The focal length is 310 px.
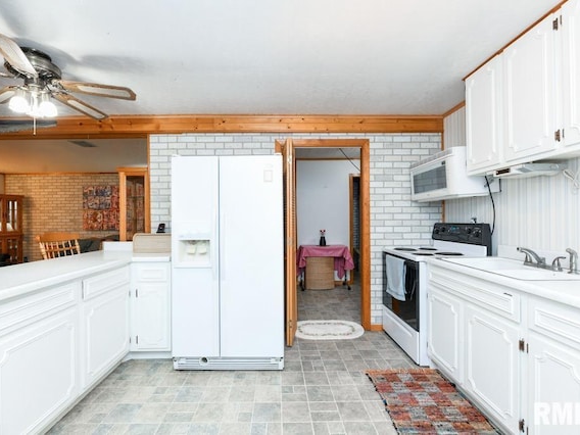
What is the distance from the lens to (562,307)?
50.2 inches

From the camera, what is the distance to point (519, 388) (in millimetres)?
1529

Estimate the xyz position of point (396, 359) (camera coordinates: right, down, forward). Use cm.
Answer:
(96, 128, 273)

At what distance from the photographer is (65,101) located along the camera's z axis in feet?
7.64

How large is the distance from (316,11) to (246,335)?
235cm

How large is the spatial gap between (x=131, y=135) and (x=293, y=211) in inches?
82.5

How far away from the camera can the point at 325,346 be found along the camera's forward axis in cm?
307

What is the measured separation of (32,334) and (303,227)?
4579 mm

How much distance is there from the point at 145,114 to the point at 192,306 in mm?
2181

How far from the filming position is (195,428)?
1898 millimetres

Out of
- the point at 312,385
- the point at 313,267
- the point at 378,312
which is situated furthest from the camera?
the point at 313,267

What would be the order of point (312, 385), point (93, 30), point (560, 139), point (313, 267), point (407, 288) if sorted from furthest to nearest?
point (313, 267), point (407, 288), point (312, 385), point (93, 30), point (560, 139)

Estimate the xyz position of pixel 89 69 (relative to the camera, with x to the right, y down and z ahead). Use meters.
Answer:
(-1.50, -1.10, 2.39)

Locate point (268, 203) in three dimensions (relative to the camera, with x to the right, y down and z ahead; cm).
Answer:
(-18, -11, 259)

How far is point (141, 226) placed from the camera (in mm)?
4221

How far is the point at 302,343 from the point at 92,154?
544cm

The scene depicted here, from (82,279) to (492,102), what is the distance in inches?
122

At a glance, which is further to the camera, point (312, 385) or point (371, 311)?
point (371, 311)

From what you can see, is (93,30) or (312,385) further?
(312,385)

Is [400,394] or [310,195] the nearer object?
[400,394]

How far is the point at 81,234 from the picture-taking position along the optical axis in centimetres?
823

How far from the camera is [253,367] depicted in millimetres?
2619

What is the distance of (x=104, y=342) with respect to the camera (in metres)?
2.42
